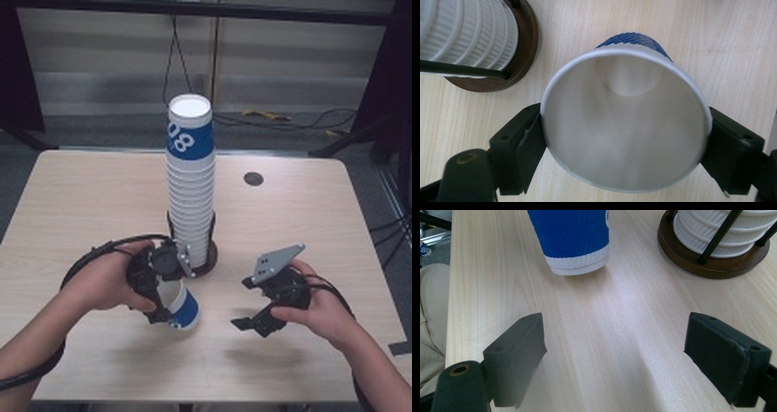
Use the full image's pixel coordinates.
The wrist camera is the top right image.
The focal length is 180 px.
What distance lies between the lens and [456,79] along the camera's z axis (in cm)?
16.9

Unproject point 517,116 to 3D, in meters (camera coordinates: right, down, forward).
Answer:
(-0.035, 0.007, 0.078)

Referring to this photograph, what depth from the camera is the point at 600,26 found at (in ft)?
0.56

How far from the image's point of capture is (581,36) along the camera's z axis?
0.17 meters

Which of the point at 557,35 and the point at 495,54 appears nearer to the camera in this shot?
the point at 495,54

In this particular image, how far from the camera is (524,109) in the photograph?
0.280 feet

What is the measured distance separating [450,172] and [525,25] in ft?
0.47

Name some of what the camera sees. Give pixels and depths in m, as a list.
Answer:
- blue cup [626, 126]: 0.118 m

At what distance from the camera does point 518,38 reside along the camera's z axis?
0.16 metres

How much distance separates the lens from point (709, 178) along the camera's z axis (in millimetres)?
173

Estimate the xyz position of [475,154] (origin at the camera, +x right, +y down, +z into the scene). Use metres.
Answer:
(-0.042, 0.018, 0.061)

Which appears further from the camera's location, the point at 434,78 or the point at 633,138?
the point at 434,78

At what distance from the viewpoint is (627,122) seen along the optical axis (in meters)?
0.12

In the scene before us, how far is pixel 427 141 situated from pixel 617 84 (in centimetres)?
20.4

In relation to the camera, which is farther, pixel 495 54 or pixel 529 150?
pixel 495 54

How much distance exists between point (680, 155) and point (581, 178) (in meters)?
0.05

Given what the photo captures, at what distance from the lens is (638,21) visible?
0.558 ft

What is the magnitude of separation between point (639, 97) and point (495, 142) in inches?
4.11
